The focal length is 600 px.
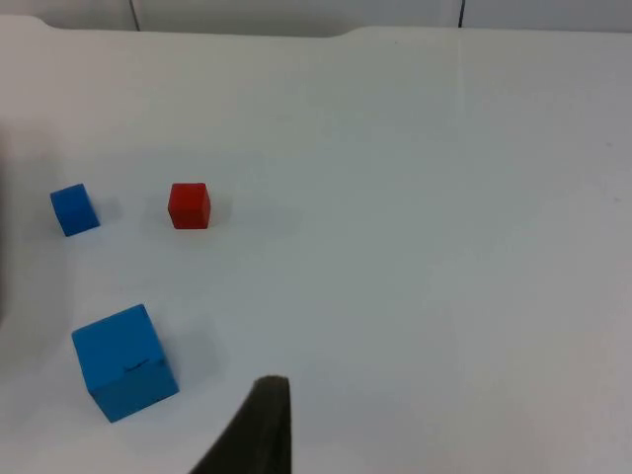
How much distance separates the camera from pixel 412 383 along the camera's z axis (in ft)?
1.376

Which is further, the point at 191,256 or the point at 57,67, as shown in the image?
the point at 57,67

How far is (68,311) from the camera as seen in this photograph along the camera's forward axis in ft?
1.543

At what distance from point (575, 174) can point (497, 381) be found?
0.235 meters

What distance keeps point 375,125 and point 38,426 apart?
400 mm

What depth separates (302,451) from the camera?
39.1 cm

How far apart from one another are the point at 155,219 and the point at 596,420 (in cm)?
37.8

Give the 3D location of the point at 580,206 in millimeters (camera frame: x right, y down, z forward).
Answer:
(229, -41, 523)

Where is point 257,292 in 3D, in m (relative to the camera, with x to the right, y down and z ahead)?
(-0.046, 0.031, 0.475)

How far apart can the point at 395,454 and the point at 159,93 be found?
46.0 cm

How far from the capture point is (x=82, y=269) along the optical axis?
0.498 meters

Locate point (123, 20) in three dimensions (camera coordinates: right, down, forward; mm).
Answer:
(-240, -295, 765)

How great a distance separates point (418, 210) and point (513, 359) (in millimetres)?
158

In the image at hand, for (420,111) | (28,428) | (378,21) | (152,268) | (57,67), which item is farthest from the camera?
(378,21)

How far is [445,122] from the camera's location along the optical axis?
0.605 meters

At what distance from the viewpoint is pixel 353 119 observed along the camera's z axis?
0.613 metres

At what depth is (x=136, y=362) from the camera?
38.5cm

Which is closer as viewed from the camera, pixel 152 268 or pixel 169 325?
pixel 169 325

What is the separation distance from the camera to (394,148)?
0.583 metres

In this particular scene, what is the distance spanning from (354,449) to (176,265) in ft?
0.694

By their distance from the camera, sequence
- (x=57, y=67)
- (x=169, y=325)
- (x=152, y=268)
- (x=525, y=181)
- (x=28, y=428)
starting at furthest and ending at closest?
1. (x=57, y=67)
2. (x=525, y=181)
3. (x=152, y=268)
4. (x=169, y=325)
5. (x=28, y=428)

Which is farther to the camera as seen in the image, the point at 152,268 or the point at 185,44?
the point at 185,44

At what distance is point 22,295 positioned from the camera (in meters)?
0.483
